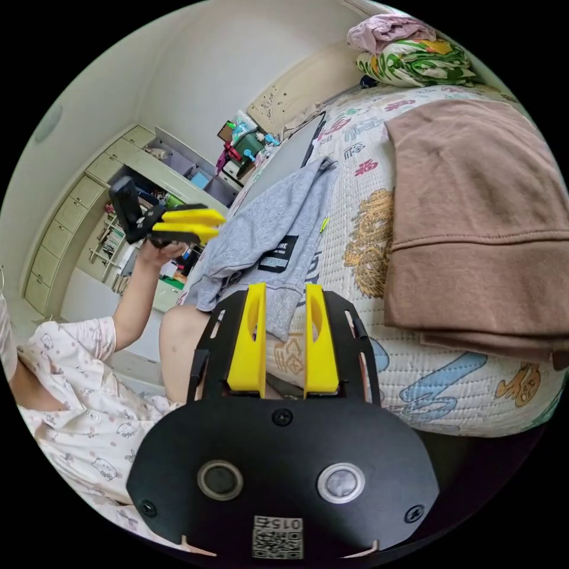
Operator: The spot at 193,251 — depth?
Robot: 4.08 m
